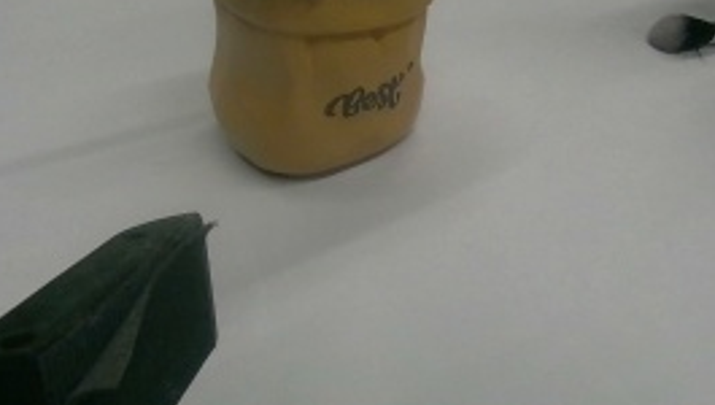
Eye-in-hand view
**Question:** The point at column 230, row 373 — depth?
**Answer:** 6.6in.

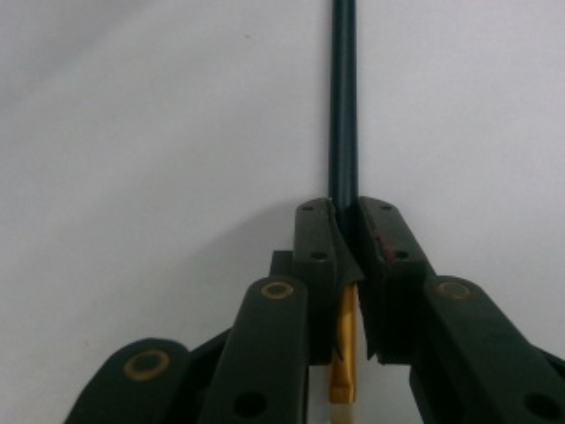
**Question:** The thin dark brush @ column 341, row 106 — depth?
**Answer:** 4.2in.

